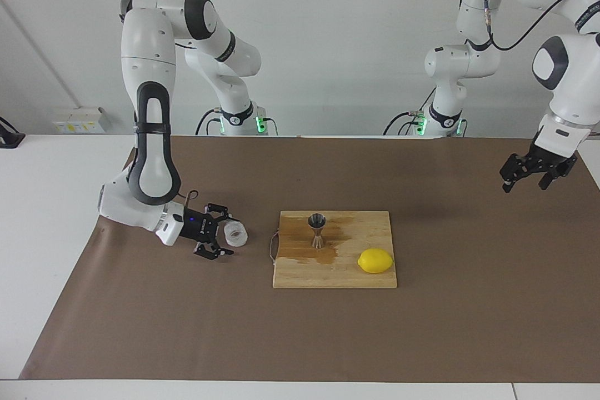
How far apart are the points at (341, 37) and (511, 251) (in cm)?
119.8
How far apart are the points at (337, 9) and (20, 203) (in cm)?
136.4
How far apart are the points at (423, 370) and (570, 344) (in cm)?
37.7
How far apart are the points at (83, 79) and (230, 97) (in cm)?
108.1
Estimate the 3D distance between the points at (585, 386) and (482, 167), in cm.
66.4
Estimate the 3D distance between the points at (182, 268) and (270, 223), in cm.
26.8
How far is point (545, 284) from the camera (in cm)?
92.5
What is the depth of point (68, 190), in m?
1.089
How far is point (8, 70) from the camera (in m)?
1.690
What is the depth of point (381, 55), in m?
1.677
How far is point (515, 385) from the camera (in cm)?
78.1
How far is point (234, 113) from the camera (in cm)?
127.2
